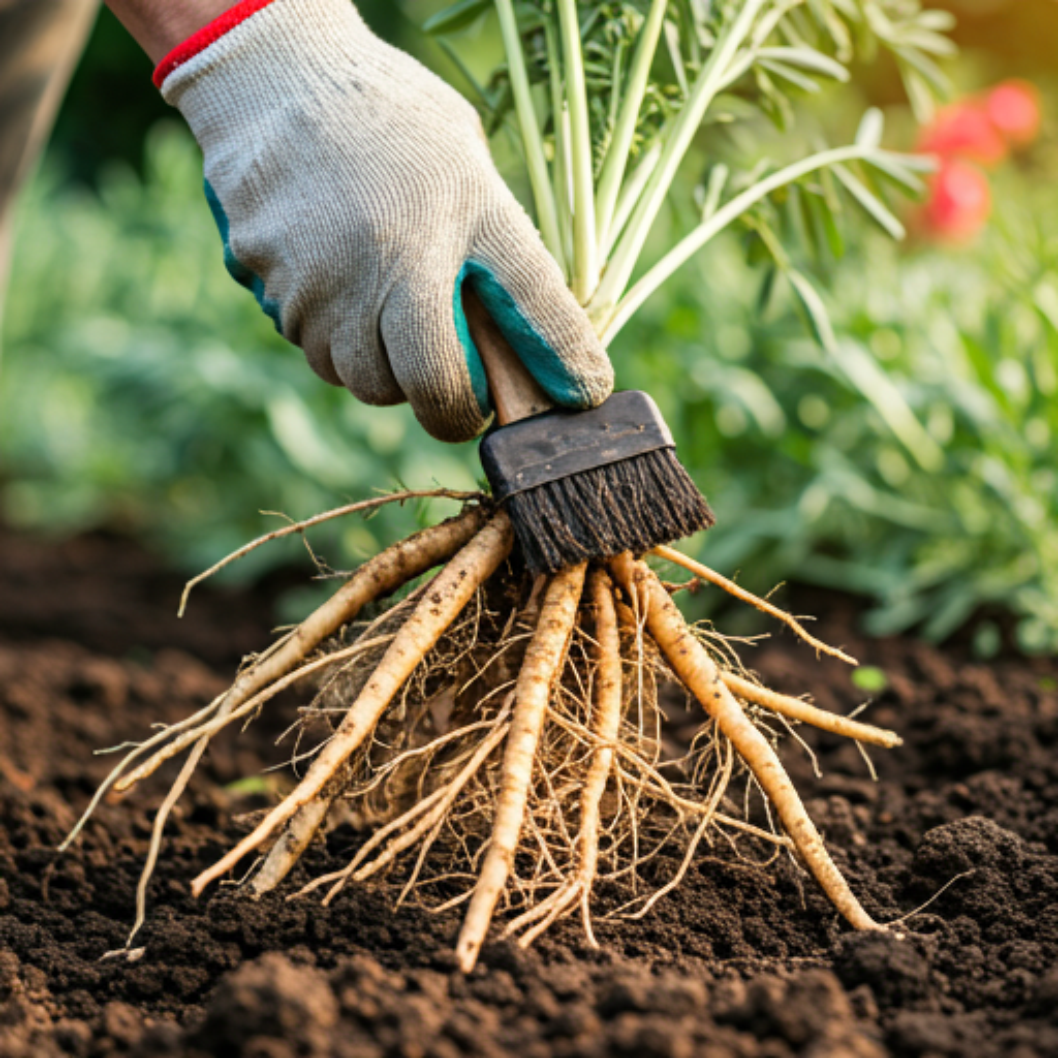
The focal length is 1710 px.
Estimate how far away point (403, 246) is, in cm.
68.1
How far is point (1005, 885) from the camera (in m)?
0.680
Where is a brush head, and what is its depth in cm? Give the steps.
Pixel: (594, 482)
Edges: (488, 478), (697, 488)
Size in the image = sqrt((697 - 488)**2 + (488 - 478)**2) = 209 px
Physical size ~ 8.3 cm
Depth = focal length * physical size / size in the image = 1710 * 8.3 / 209 = 67.9 cm
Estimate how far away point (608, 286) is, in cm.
73.4
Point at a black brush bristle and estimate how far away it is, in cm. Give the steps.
Pixel: (608, 511)
Edges: (515, 532), (699, 492)
Size in the image = sqrt((699 - 515)**2 + (532 - 492)**2) = 188 px
Physical size ~ 7.4 cm
Depth = focal length * physical size / size in the image = 1710 * 7.4 / 188 = 67.3 cm
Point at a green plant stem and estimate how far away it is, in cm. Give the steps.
Pixel: (720, 226)
Edges: (602, 333), (858, 145)
Size in the image = sqrt((858 - 602)**2 + (333 - 145)**2) = 318 px
Physical size ~ 14.0 cm
Depth = focal length * physical size / size in the image = 1710 * 14.0 / 318 = 75.3 cm
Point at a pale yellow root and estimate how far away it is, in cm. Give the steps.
Pixel: (521, 755)
Edges: (468, 970), (571, 569)
Size in the image = sqrt((571 - 468)**2 + (970 - 569)**2) = 414 px
Physical size ~ 16.4 cm
Depth = focal length * physical size / size in the image = 1710 * 16.4 / 414 = 67.7 cm
